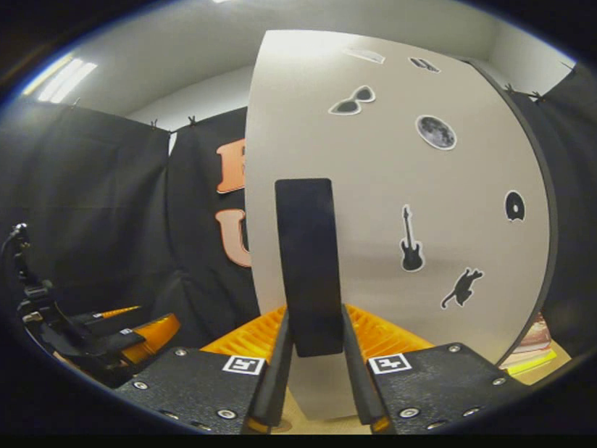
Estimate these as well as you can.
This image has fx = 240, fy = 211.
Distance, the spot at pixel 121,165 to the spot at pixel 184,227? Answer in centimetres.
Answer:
Close to 40.5 centimetres.
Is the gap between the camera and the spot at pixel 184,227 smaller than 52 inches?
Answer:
yes
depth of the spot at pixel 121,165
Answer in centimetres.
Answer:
Depth: 70.0 centimetres.
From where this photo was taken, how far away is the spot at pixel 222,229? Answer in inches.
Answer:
Somewhere near 30.2 inches.
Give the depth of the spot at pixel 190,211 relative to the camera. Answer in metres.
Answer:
The camera is 0.826 metres from the spot at pixel 190,211.
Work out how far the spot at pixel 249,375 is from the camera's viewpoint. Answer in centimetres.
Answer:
I'd say 6.5 centimetres.
